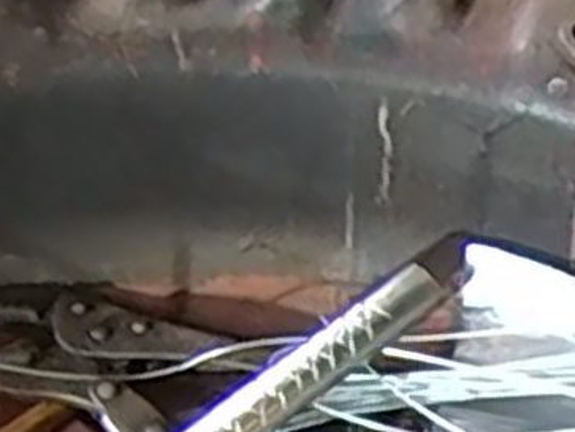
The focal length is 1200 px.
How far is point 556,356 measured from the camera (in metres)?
0.48

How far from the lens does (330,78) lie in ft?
1.62

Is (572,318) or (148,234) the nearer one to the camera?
(572,318)

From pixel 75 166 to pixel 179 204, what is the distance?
0.165 ft

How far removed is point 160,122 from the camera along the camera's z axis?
51.9 centimetres

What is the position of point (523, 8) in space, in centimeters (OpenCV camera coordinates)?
(9.7, -8.6, 49.9)

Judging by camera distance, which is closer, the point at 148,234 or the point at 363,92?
the point at 363,92

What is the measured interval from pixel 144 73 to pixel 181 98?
0.061 ft

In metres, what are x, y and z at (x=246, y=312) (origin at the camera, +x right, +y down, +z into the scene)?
(-0.019, 0.045, 0.555)

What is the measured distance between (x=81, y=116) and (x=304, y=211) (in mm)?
108

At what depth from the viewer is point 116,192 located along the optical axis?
53.9cm

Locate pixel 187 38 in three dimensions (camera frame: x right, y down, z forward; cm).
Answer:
(-4.2, -7.4, 50.3)

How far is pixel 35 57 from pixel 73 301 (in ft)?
0.38

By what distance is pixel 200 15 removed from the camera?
507mm

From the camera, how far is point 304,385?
0.47m

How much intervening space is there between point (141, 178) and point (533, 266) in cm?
17.5

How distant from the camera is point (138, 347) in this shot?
20.57 inches

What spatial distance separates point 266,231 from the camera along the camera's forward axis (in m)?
0.55

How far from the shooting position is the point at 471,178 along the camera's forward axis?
19.88 inches

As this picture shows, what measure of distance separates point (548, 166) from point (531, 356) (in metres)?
0.08
